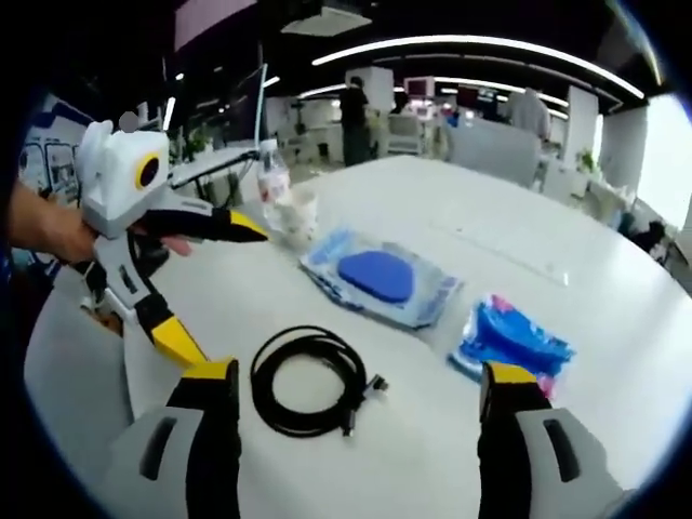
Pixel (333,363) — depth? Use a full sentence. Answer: The depth of pixel (333,363) is 8.3in.
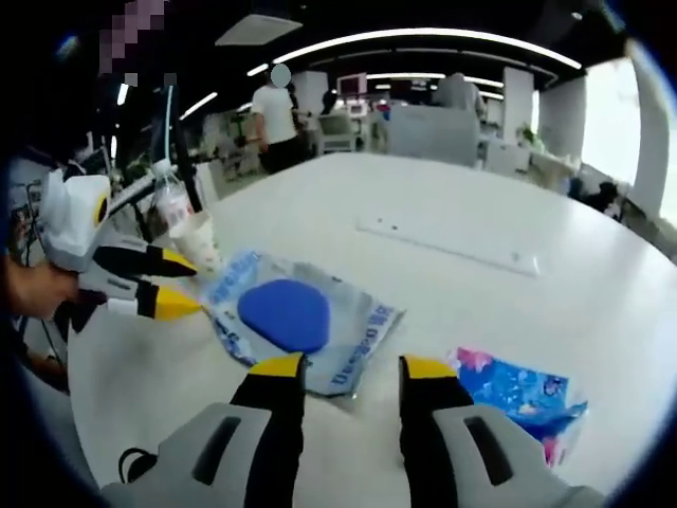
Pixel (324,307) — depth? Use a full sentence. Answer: The depth of pixel (324,307) is 8.3in.
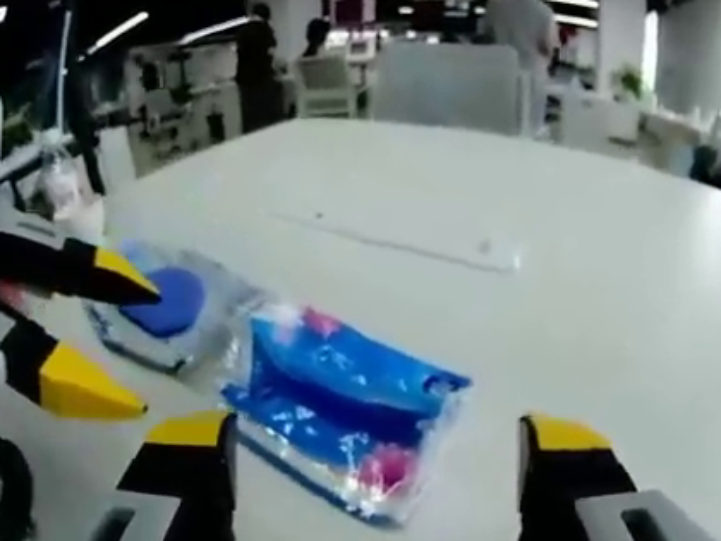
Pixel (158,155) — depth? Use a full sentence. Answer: The depth of pixel (158,155) is 149.9in.
